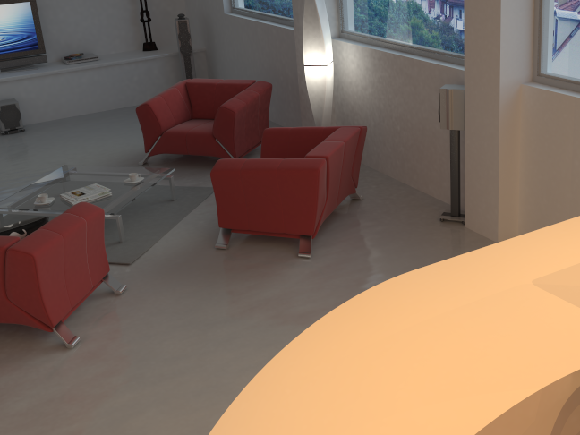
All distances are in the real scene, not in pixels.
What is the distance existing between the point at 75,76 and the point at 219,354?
6798mm

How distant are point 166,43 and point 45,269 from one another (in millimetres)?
7314

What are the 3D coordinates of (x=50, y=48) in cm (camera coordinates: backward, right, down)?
(-1094, -324, -229)

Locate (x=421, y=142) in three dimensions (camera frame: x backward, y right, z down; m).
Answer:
(-6.94, 1.16, -0.66)

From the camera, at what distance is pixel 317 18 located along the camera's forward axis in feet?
24.0

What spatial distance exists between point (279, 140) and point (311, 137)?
0.30 metres

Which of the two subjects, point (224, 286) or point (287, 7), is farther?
point (287, 7)

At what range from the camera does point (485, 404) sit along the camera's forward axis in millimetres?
1356

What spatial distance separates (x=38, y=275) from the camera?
15.9ft

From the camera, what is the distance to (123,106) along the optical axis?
434 inches

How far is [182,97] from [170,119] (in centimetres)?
40

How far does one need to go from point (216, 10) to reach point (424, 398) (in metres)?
9.71

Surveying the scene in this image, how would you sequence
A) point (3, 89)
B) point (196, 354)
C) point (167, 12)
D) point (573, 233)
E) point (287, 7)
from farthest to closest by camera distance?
1. point (167, 12)
2. point (3, 89)
3. point (287, 7)
4. point (196, 354)
5. point (573, 233)

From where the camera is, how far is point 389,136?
7.38m

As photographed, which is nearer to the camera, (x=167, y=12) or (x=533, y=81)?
(x=533, y=81)

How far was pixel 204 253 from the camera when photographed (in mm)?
6252

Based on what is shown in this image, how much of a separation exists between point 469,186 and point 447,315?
466 centimetres

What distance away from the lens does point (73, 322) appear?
5.40 m

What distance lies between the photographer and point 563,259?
1.79 meters

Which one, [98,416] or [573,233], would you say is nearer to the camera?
[573,233]

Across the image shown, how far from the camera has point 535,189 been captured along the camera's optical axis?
574 centimetres

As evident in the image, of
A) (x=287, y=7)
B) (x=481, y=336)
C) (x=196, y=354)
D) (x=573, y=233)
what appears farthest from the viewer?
(x=287, y=7)

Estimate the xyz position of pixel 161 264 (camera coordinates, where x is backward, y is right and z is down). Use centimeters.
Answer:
(-614, -98, 36)
